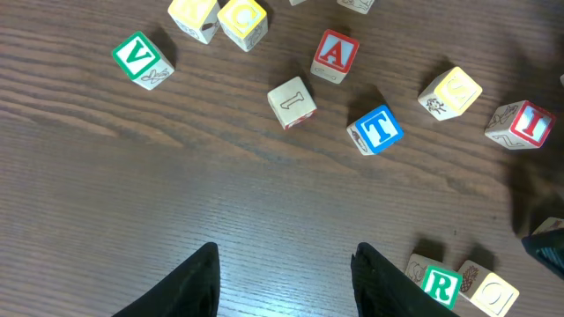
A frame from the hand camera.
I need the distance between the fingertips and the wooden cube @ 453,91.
It measures 21.0 cm.
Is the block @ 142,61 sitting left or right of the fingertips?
The block @ 142,61? left.
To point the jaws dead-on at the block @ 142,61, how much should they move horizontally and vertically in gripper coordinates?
It's 11.2 cm to the left and 4.2 cm up.
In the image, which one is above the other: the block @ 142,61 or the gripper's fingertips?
The block @ 142,61 appears above the gripper's fingertips in the image.
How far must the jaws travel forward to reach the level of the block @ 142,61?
About 16.6 cm, forward only.
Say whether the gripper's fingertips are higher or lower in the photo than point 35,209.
The gripper's fingertips are lower in the photo.
